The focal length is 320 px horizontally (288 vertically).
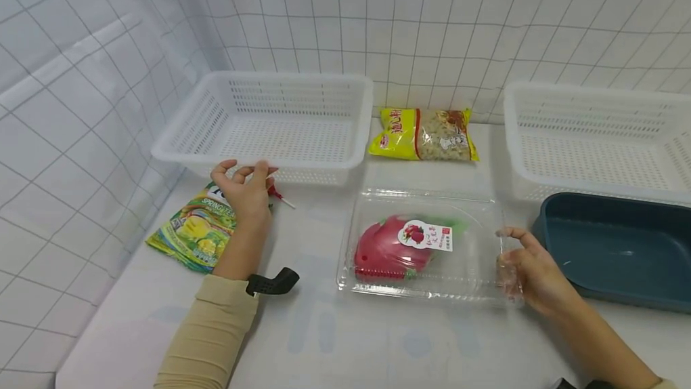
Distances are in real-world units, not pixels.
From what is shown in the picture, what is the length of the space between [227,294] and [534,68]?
0.637m

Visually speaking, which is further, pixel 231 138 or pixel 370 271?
pixel 231 138

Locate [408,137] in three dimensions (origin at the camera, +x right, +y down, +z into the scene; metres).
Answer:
(0.119, -0.118, 0.600)

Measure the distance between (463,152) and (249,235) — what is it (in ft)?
1.328

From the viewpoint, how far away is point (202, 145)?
629mm

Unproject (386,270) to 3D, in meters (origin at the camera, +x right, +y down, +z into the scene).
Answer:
(0.053, 0.107, 0.416)

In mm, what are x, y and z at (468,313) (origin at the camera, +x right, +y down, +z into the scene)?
(169, 181, 444)

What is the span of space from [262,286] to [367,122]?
0.343 meters

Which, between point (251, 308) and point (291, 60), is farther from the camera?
point (291, 60)

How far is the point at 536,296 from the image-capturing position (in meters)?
0.392

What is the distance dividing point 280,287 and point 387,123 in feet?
1.292

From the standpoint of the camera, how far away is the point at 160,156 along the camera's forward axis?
0.536 meters

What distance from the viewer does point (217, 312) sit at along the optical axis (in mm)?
385

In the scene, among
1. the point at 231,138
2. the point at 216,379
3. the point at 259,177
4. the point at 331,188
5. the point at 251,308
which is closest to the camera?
the point at 216,379

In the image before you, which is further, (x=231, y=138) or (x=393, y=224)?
(x=231, y=138)

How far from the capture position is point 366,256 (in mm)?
409

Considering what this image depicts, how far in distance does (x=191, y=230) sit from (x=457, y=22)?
56.4 cm

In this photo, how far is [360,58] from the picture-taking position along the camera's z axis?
597 millimetres

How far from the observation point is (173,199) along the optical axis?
0.601m

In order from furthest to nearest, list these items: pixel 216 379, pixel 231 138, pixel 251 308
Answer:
pixel 231 138
pixel 251 308
pixel 216 379

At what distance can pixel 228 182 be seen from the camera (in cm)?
45.5

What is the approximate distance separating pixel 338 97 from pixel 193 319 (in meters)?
0.501

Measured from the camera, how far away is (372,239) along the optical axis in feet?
1.403
